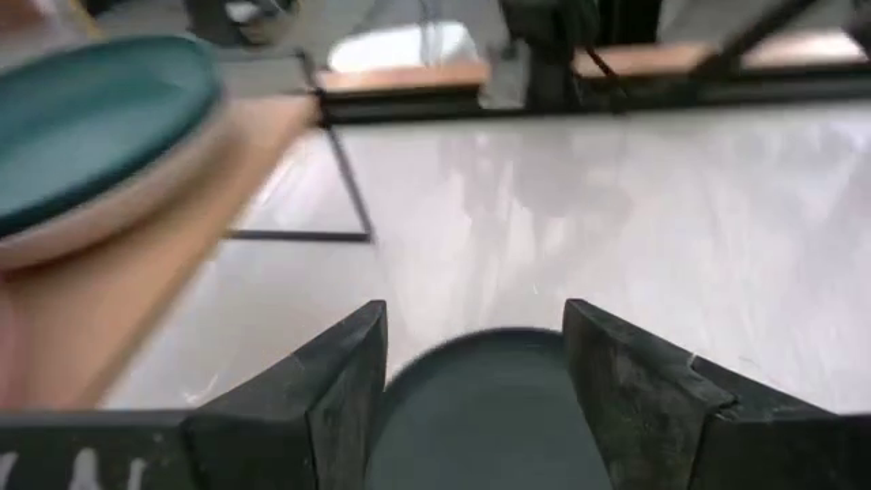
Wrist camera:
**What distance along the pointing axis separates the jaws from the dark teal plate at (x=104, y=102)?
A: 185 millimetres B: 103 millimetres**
A

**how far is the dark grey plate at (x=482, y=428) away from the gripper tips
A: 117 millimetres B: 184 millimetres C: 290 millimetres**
B

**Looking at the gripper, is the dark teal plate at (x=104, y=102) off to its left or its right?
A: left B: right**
A

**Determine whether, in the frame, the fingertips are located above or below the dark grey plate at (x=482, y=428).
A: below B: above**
B

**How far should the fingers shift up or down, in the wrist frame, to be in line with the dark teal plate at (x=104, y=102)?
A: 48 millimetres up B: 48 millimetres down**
A

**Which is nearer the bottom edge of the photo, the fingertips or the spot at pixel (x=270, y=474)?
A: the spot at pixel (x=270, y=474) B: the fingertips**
A

